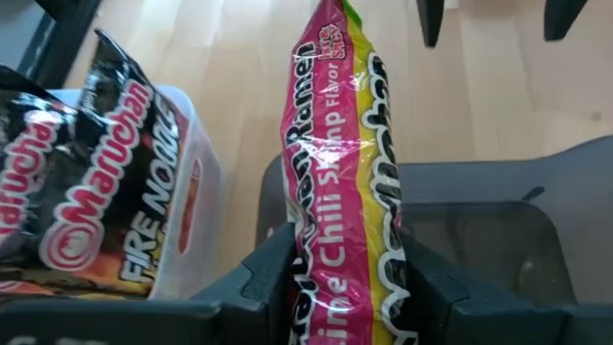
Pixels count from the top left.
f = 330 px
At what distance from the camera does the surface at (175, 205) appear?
7.0 in
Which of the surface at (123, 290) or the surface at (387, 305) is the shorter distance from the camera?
The surface at (387, 305)
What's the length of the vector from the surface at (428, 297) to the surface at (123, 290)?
5.6 in
